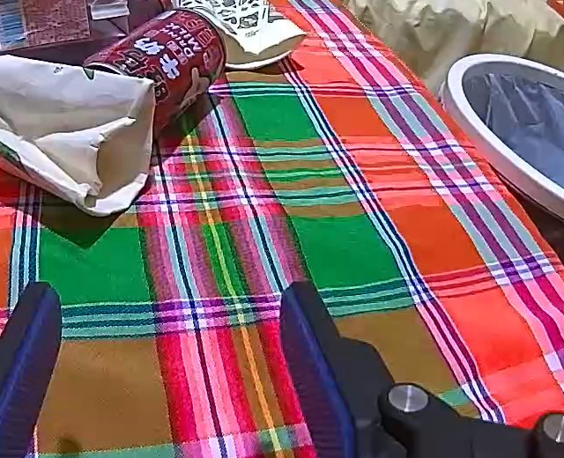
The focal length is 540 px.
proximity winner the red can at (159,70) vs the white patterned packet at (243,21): The red can
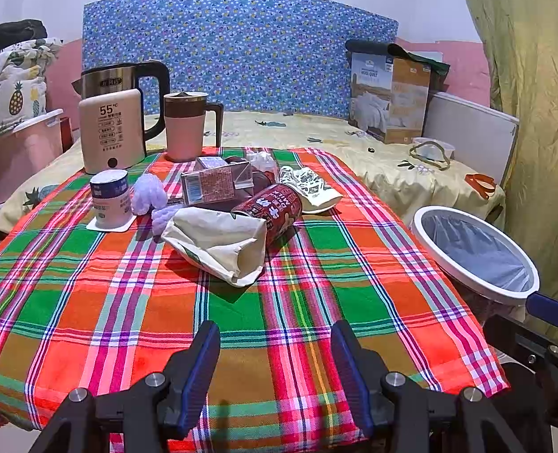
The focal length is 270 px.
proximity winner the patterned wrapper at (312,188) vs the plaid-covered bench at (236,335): The plaid-covered bench
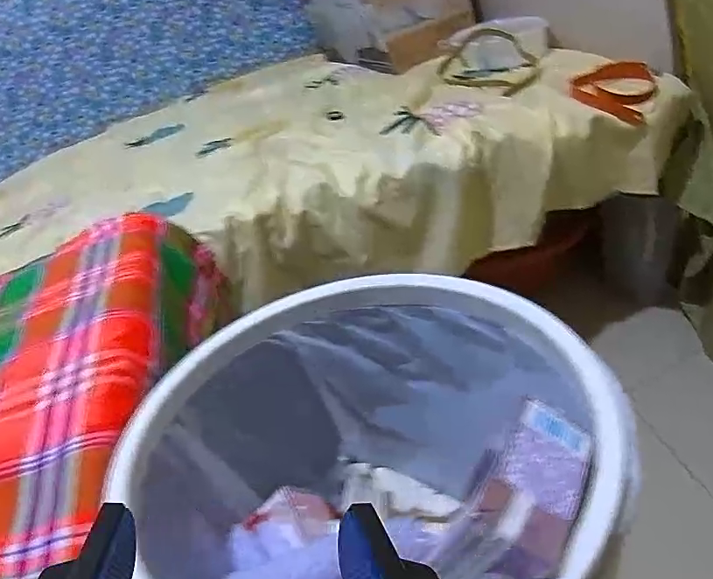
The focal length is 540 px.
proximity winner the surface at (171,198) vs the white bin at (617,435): The white bin at (617,435)
